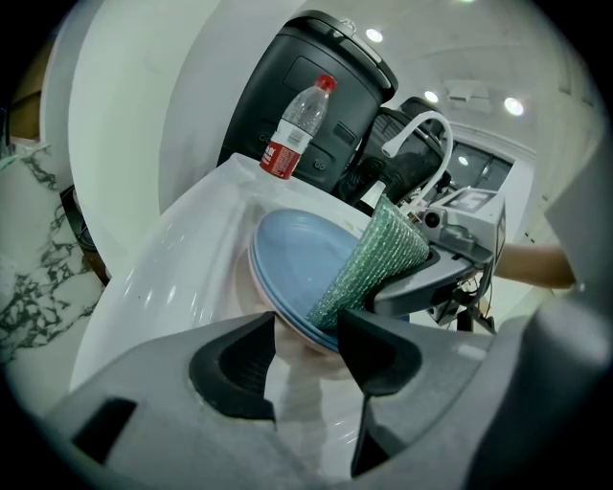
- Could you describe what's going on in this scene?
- A gripper is reaching over a white basin that holds stacked plates, with a blue one on top. Another gripper on the right holds a green, textured cloth-like item against the plates. A clear bottle with a red cap stands on the basin's edge, with a large dark case behind it.
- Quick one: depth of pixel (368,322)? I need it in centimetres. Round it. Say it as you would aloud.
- Seven centimetres
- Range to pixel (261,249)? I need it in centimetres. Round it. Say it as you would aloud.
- Fifteen centimetres
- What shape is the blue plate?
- Round
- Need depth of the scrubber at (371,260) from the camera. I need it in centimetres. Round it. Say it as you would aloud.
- Nine centimetres
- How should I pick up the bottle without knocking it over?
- Grip it gently around the middle and lift it straight up, so it doesn't get squashed or tip into the basin.
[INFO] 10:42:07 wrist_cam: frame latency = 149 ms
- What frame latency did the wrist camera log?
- The logged frame latency was 149 ms.
